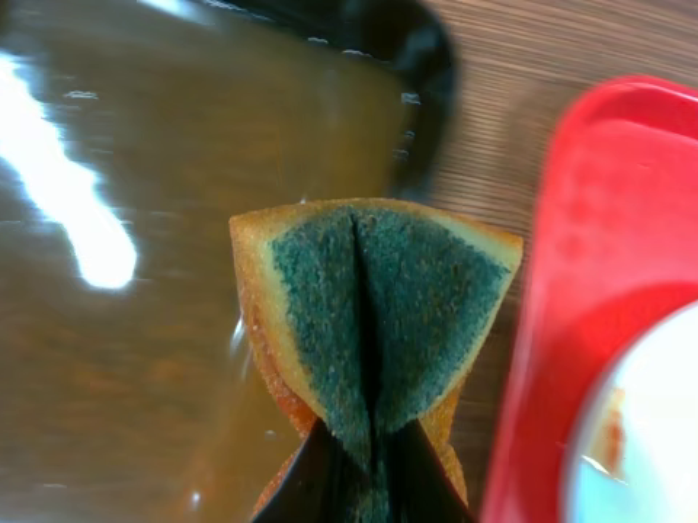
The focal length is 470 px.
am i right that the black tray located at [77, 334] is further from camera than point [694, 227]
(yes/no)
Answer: No.
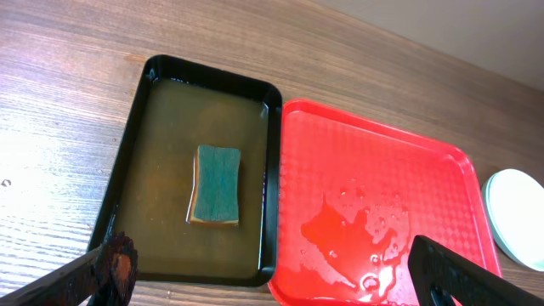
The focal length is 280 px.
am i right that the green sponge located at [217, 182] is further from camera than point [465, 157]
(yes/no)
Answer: No.
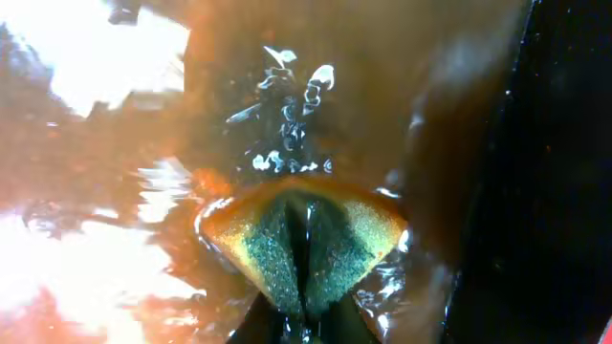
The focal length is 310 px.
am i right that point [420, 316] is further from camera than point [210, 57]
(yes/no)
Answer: Yes.
